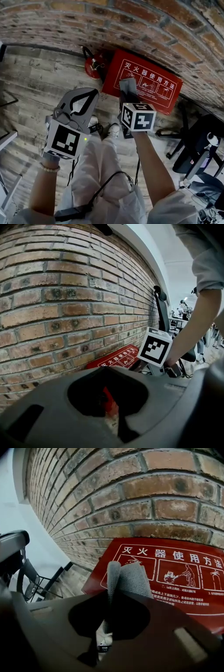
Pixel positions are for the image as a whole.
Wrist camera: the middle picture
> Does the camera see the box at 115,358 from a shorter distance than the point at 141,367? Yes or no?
no
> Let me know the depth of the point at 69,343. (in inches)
~9.1 inches
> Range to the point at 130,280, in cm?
~40.1 centimeters
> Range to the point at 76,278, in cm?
~18.6 centimeters
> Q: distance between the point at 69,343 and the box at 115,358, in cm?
~24.1 centimeters
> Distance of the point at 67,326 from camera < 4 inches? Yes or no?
no
